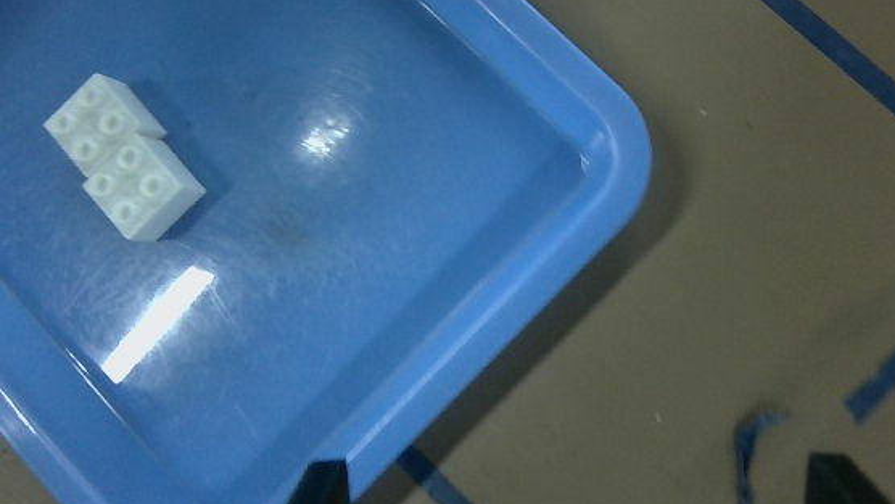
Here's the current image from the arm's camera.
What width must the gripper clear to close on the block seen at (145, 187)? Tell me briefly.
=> It measures about 0.037 meters.
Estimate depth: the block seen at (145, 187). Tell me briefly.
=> Maybe 0.306 meters.
